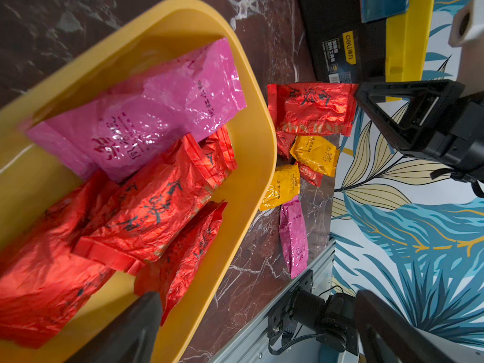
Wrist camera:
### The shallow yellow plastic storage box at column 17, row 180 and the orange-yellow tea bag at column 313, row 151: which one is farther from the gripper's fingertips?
orange-yellow tea bag

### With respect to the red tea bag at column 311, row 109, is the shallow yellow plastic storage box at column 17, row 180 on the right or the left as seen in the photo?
left

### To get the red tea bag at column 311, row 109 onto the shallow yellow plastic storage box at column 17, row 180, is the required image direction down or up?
down

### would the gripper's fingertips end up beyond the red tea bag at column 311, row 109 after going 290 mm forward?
Yes

